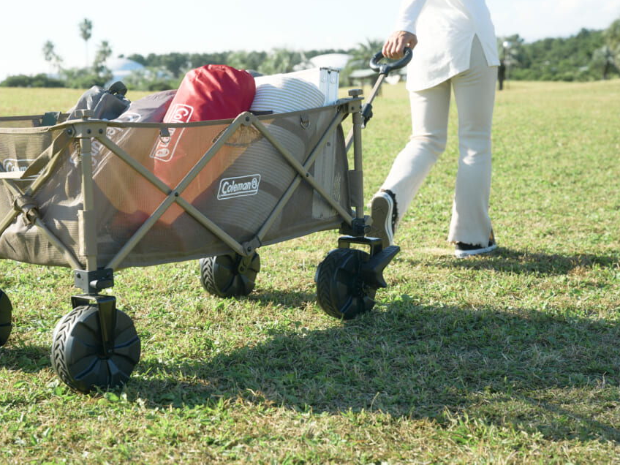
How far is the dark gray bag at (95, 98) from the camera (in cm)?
329.9
